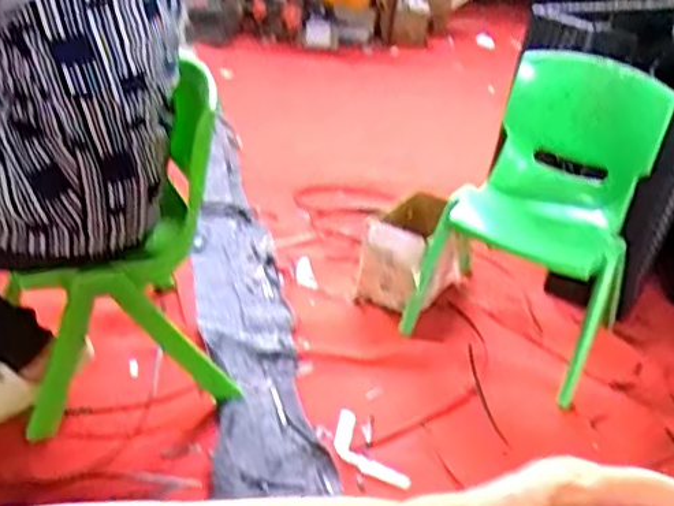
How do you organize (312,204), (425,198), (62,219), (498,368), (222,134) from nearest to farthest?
(62,219)
(498,368)
(425,198)
(312,204)
(222,134)

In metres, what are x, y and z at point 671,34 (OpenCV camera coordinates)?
(0.837, -0.545, 2.009)

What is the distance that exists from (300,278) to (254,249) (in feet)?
0.457

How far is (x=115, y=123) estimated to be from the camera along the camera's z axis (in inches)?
43.63

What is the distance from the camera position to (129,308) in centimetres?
114.7

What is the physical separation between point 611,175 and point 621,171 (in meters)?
0.019

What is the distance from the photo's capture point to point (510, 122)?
5.098 feet

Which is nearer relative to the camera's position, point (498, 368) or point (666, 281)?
point (498, 368)

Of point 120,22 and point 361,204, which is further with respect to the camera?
point 361,204

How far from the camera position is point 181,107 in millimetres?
1181

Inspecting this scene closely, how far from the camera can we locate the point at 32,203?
0.996m

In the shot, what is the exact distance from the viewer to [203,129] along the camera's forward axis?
1106mm

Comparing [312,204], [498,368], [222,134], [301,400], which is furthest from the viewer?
[222,134]

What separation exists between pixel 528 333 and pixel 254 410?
0.638m

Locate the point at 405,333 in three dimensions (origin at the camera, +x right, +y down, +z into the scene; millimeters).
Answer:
(128, 150, 1496)

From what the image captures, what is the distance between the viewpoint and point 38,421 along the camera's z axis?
1190mm

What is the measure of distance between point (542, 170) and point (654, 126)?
0.750 ft

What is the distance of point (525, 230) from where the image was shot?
1.537m

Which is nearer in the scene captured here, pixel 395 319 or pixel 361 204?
pixel 395 319

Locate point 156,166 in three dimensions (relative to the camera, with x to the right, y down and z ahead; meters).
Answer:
(-0.259, -0.125, 1.132)

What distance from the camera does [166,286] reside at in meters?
1.476

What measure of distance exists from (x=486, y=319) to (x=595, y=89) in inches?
19.63

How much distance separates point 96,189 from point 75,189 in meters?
0.047
